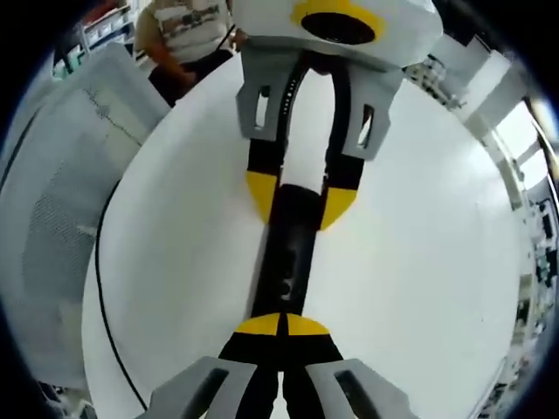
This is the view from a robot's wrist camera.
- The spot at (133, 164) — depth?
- Around 162 mm.
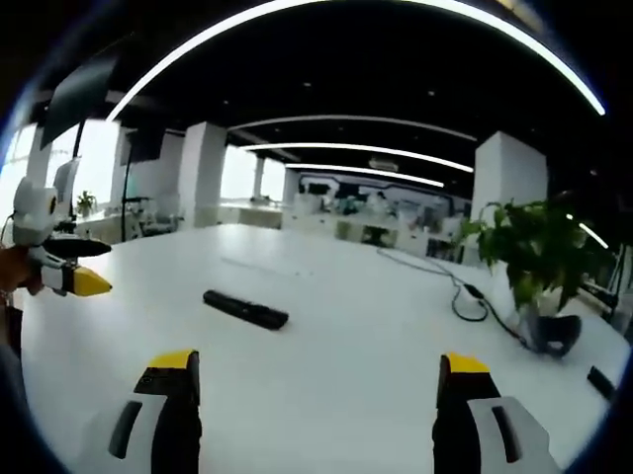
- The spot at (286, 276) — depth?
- Around 497 mm.
